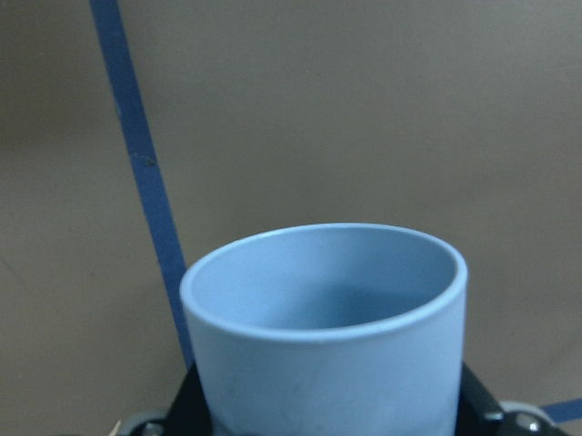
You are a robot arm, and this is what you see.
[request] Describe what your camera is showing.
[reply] A pale blue cup is held close to the camera at the gripper, above a plain grey-brown surface marked with dark blue lines.
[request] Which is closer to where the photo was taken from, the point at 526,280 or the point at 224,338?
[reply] point at 224,338
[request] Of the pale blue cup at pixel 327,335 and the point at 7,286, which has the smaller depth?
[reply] pale blue cup at pixel 327,335
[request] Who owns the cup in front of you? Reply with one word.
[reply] Unknown
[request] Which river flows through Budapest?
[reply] The Danube
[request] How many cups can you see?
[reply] You can see one cup.
